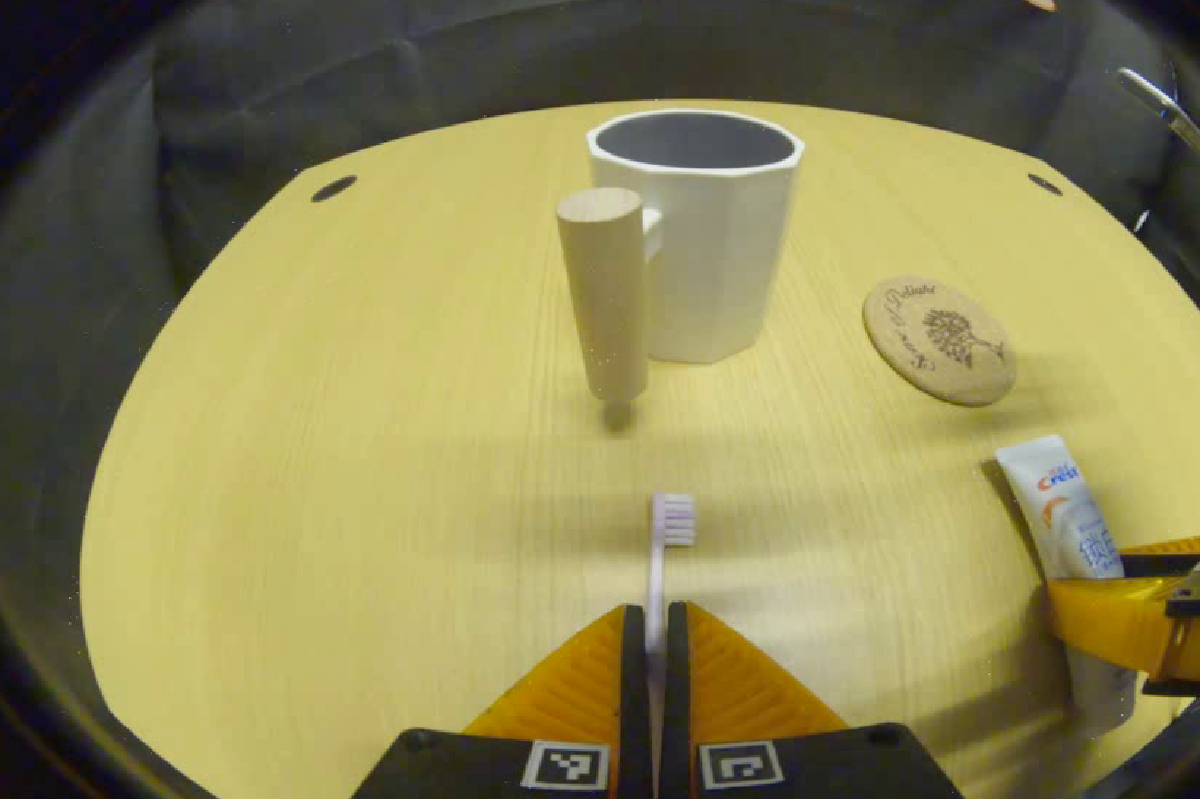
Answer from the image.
deeper of the table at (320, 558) and the wooden cylinder handle - the table
Euclidean distance the toothbrush at (659, 526) to the table - 149mm
the wooden cylinder handle width (real) - 20mm
